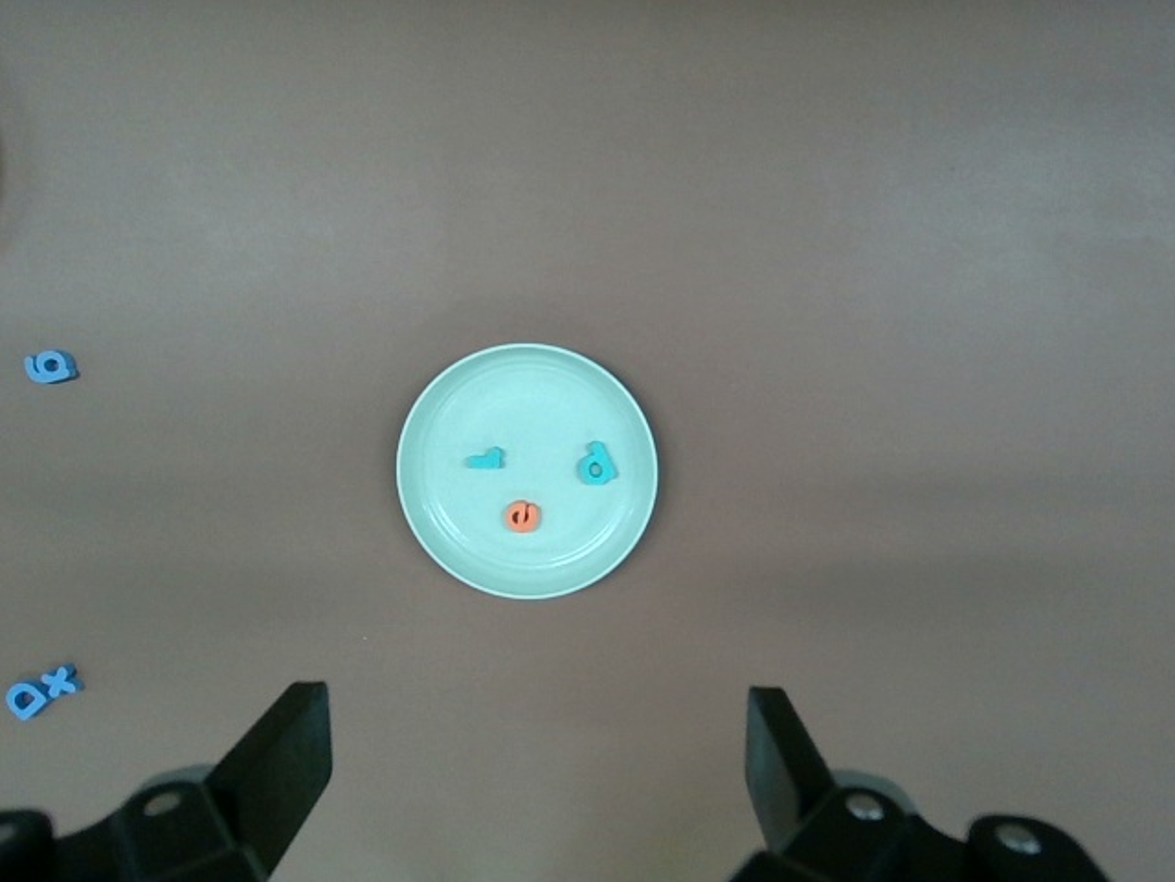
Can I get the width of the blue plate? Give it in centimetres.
19.8
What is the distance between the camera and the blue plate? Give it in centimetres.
55.8
